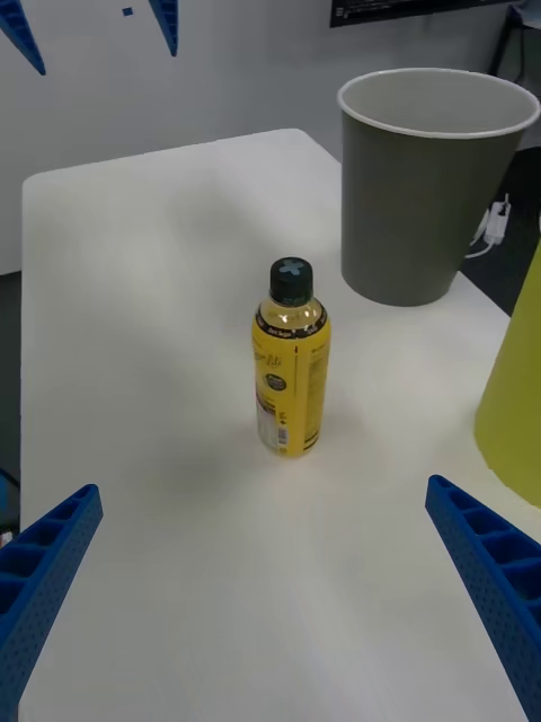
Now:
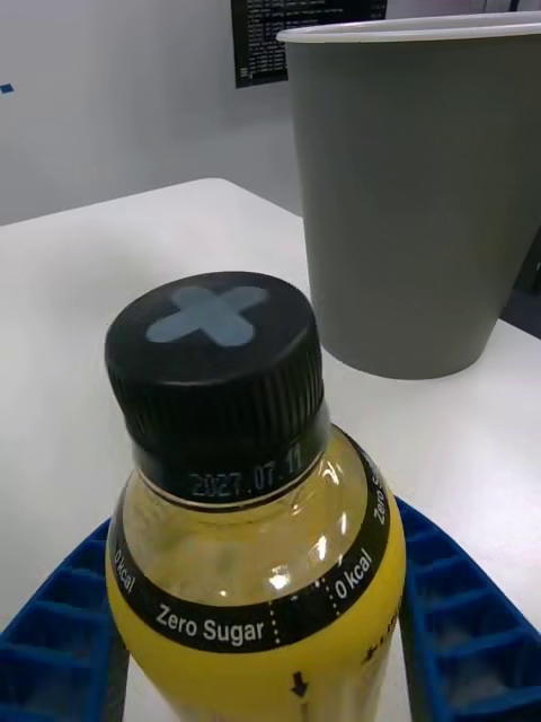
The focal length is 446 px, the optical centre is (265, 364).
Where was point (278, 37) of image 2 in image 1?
[339, 100]
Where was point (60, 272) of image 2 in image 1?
[181, 204]
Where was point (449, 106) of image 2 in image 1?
[414, 164]
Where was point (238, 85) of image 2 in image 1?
[332, 24]
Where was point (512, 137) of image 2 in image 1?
[448, 182]
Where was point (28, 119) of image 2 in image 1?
[143, 44]
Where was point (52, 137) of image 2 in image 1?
[161, 62]
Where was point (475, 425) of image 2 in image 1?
[421, 336]
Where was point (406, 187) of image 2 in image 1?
[393, 199]
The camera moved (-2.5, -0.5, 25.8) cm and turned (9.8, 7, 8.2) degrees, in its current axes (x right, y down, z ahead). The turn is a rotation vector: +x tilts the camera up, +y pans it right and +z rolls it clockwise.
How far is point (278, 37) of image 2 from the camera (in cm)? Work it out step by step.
Same point in image 1: (339, 100)
Lens distortion: too large to triangulate
Estimated depth ≈ 27.0 cm
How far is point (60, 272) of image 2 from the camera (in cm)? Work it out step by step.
Same point in image 1: (181, 204)
Lens distortion: small
Corrected for the turn = (181, 204) rotated by (-9.8, -7, -8.2) degrees = (111, 299)
Disparity in x = 111 - 60 = 51 px
Pixels from centre = 111 - 265 = -154 px
Depth = (focal length × move right - pixels from centre × move ahead) / disparity = (446 × (-2.5) - (-154) × 25.8) / 51 = (-1115 - (-3973.2)) / 51 = 2858.2 / 51 = 56.0 cm
